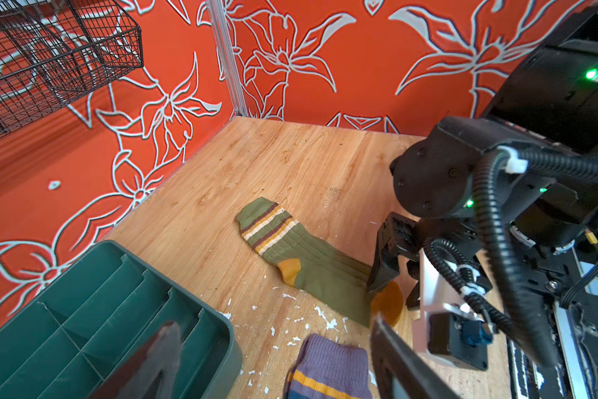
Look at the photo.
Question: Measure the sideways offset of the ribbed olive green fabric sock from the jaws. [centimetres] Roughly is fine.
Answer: right by 8

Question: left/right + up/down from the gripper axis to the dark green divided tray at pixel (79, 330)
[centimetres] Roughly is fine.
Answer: left by 28; down by 22

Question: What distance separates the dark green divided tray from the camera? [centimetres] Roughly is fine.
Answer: 33

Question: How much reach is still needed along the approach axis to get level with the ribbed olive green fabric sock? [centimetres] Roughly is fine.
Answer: 23

